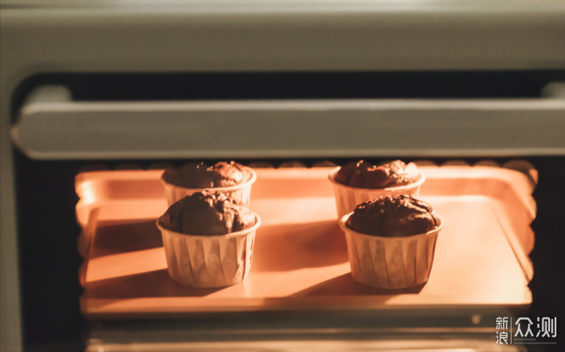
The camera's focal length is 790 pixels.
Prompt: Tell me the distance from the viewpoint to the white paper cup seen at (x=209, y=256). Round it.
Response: 54 cm.

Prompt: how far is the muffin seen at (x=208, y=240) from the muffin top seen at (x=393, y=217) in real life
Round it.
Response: 13 cm.

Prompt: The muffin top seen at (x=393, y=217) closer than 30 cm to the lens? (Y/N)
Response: N.

